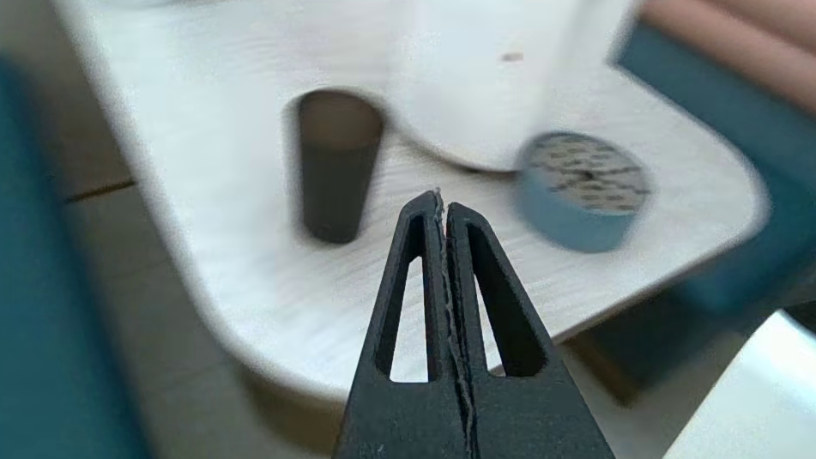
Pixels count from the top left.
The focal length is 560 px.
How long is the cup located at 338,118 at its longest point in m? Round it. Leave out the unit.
0.12
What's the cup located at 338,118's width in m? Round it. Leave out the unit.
0.06
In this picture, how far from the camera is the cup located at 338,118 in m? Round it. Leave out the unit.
0.46
